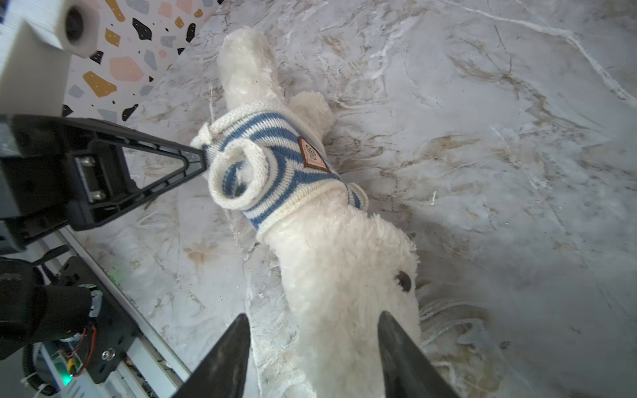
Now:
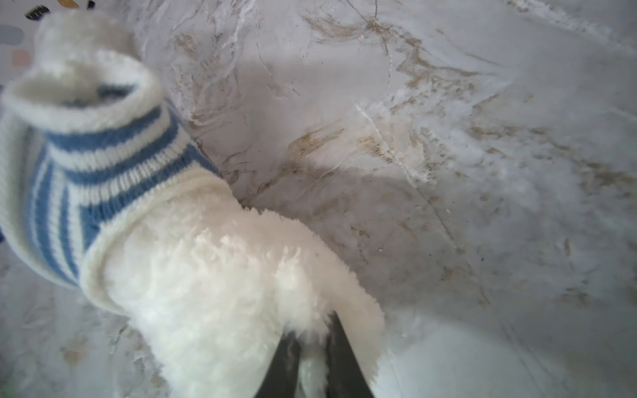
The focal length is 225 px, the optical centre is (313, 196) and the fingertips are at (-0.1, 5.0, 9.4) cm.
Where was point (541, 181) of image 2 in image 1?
[628, 202]
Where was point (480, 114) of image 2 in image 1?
[587, 154]
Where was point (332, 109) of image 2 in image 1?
[470, 124]
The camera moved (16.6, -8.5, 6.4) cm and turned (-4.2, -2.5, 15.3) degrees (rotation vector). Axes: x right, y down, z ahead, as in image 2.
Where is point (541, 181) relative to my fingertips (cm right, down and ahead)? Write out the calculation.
Match in image 1: (628, 202)
Lens distortion: small
Corrected for the turn = (628, 202) rotated by (4.2, 2.5, -15.3) degrees = (651, 94)
Parallax in x = 651 - 541 = 110 px
Pixels from centre = 651 - 313 = 338 px
Depth = (focal length * move right - pixels from centre * move ahead) / parallax = (225 * 16.6 - 338 * 6.4) / 110 = (3735 - 2163.2) / 110 = 1571.8 / 110 = 14.3 cm
Right of the camera = (x - centre x) * depth / focal length = (541 - 313) * 14.3 / 225 = 14.5 cm
Down from the camera = (y - centre y) * depth / focal length = (181 - 196) * 14.3 / 225 = -1.0 cm
Offset = (right, down, depth) - fingertips = (14.5, -1.0, 14.3) - (-0.1, 5.0, 9.4) = (14.6, -6.0, 4.9) cm
Would the fingertips close on that exact spot? no
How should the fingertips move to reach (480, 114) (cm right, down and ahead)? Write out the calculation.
Match in image 1: (587, 154)
Lens distortion: small
Corrected for the turn = (587, 154) rotated by (4.2, 2.5, -15.3) degrees = (596, 55)
Parallax in x = 596 - 480 = 116 px
Pixels from centre = 596 - 313 = 283 px
Depth = (focal length * move right - pixels from centre * move ahead) / parallax = (225 * 16.6 - 283 * 6.4) / 116 = (3735 - 1811.2) / 116 = 1923.8 / 116 = 16.6 cm
Right of the camera ~ 12.4 cm
Down from the camera ~ -5.6 cm
Offset = (right, down, depth) - fingertips = (12.4, -5.6, 16.6) - (-0.1, 5.0, 9.4) = (12.5, -10.6, 7.2) cm
Would the fingertips close on that exact spot? no
